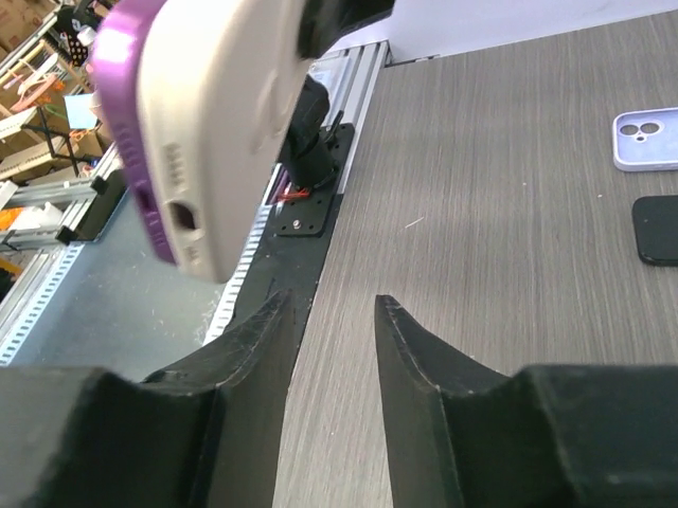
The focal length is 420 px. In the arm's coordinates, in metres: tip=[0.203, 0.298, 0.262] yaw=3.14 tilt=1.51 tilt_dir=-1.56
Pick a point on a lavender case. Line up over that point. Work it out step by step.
Lavender case: at (123, 31)
Where the gripper would land: (332, 303)
Error right in the image ≈ 0.002 m
Error up in the image ≈ -0.010 m, after correcting for the viewing angle (in raw pixels, the point is above the landing spot)
Image right, in the arm's axes = (cos(yaw), sin(yaw)) = (cos(3.14), sin(3.14)) = (-1.000, 0.002)
Image up, in the arm's axes = (-sin(yaw), cos(yaw)) = (-0.002, -1.000)
Move = error right * image right + error up * image up = 0.002 * (-1.000, 0.002) + (-0.010) * (-0.002, -1.000) = (-0.002, 0.010) m
Goal = tip + move = (0.203, 0.298) + (-0.002, 0.010) = (0.201, 0.308) m
Length of the move = sqrt((-0.002)^2 + 0.010^2) = 0.010 m
Lined up to begin with (within 0.02 m)? 0.010 < 0.02, so yes
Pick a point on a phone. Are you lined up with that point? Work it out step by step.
Phone: at (655, 212)
Where the gripper would land: (332, 303)
Error right in the image ≈ 0.226 m
Error up in the image ≈ 0.175 m
Image right, in the arm's axes = (cos(yaw), sin(yaw)) = (cos(3.14), sin(3.14)) = (-1.000, 0.002)
Image up, in the arm's axes = (-sin(yaw), cos(yaw)) = (-0.002, -1.000)
Move = error right * image right + error up * image up = 0.226 * (-1.000, 0.002) + 0.175 * (-0.002, -1.000) = (-0.226, -0.175) m
Goal = tip + move = (0.203, 0.298) + (-0.226, -0.175) = (-0.023, 0.123) m
Length of the move = sqrt((-0.226)^2 + (-0.175)^2) = 0.286 m
Lined up (within 0.02 m)? 0.286 >= 0.02, so no
